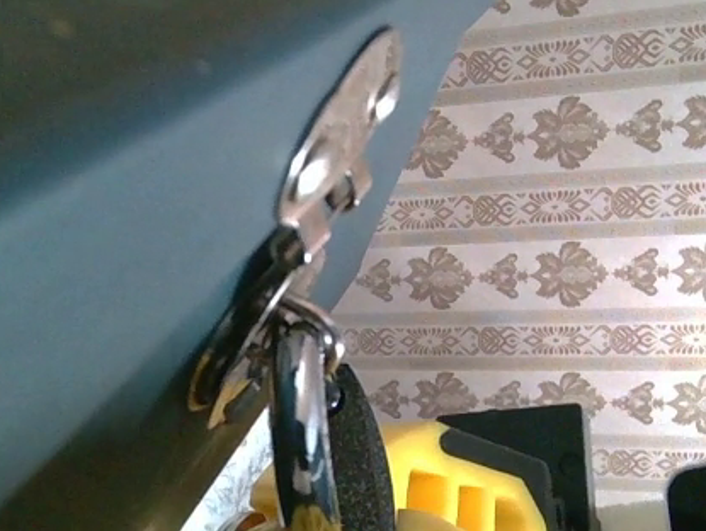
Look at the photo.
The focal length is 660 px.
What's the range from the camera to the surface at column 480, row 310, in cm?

Approximately 71.6 centimetres

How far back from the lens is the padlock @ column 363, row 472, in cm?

Approximately 8.1 centimetres

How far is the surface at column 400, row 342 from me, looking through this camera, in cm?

Approximately 74.4 centimetres

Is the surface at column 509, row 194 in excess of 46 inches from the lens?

No

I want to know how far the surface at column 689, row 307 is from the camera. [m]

Approximately 0.665 metres

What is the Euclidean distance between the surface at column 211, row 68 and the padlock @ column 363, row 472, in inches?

Approximately 2.0 inches

